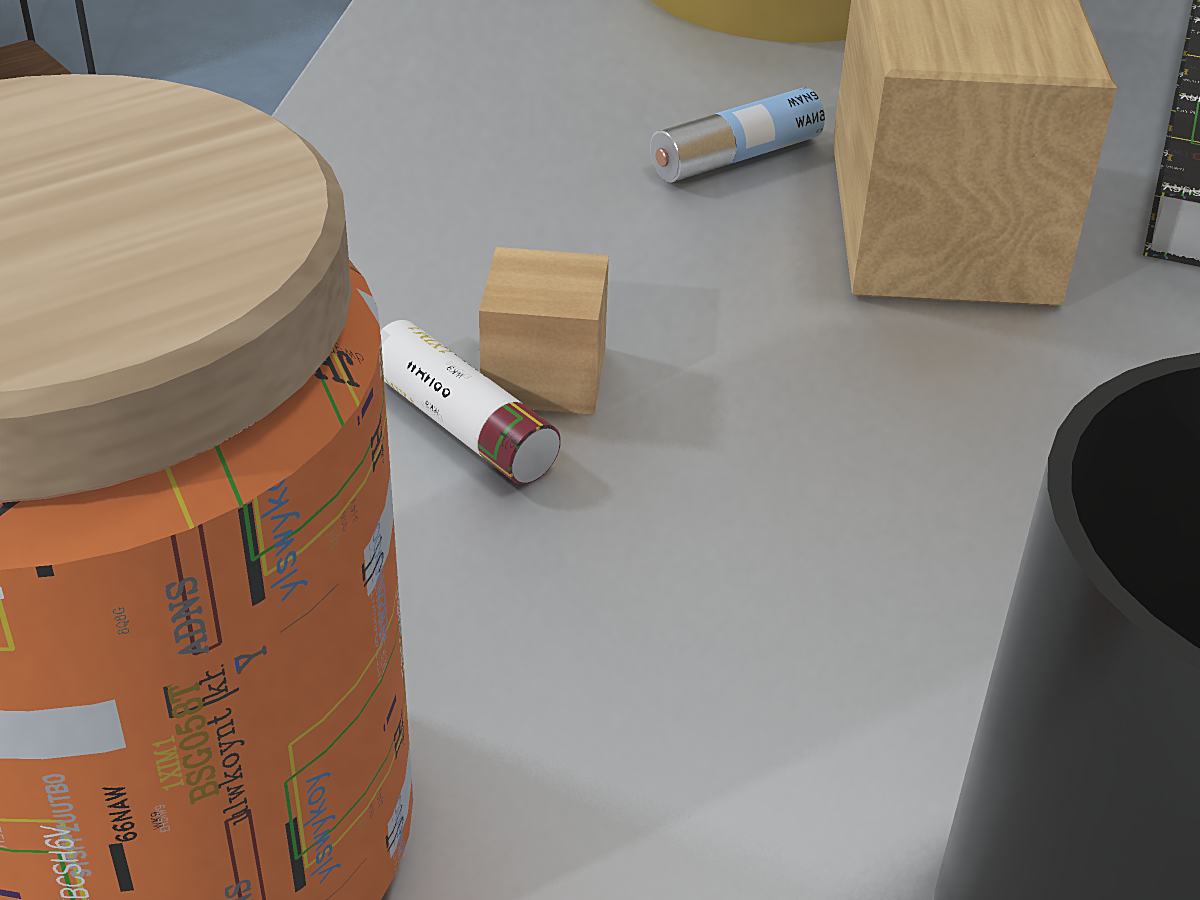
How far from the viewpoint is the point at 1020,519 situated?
1.119ft

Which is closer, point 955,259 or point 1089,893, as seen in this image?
point 1089,893

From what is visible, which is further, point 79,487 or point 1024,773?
point 1024,773

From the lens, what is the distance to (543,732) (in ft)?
0.961

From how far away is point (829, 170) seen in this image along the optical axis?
0.451m

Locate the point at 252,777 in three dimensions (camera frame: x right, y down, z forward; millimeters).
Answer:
(-45, 43, 214)

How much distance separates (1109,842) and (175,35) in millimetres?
2025

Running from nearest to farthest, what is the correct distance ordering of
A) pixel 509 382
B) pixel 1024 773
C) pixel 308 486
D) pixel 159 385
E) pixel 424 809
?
1. pixel 159 385
2. pixel 308 486
3. pixel 1024 773
4. pixel 424 809
5. pixel 509 382

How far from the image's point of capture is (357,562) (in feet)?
0.703

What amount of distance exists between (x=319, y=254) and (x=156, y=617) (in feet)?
0.152

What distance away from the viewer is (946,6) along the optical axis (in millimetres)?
391

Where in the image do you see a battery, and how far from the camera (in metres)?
(468, 403), 0.345 metres

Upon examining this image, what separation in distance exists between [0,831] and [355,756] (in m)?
0.048

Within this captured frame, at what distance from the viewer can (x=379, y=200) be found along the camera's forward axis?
432 mm

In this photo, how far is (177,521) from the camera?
0.184 metres

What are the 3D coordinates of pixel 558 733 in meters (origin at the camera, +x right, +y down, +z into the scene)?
(-0.007, 0.051, 0.293)

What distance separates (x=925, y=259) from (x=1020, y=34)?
5.6 cm

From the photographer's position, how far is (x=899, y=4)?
0.391 meters
